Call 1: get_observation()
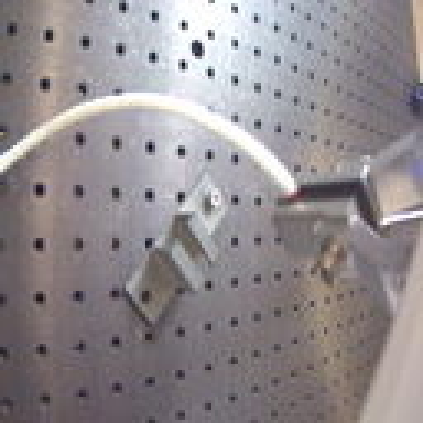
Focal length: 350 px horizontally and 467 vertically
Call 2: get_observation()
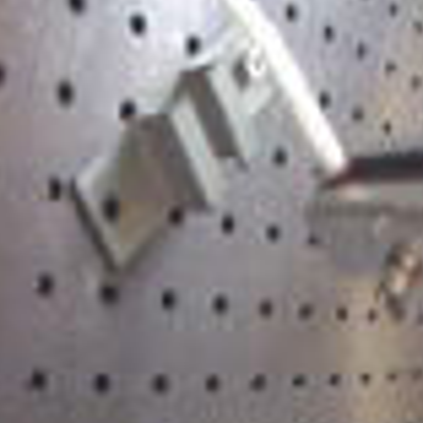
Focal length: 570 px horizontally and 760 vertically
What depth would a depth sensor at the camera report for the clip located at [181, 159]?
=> 18.9 cm
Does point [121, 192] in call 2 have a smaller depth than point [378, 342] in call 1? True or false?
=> true
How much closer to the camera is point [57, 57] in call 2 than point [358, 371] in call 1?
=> 20.4 cm
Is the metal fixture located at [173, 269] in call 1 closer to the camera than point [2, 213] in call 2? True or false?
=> false
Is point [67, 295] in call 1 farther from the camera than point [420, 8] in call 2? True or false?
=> false
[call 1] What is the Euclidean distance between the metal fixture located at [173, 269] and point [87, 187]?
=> 6.9 cm
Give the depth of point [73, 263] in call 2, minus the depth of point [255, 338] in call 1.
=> -9.7 cm
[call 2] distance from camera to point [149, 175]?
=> 20.5 cm
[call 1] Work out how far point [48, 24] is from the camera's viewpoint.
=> 19.1 cm
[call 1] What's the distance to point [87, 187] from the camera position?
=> 20.9 cm
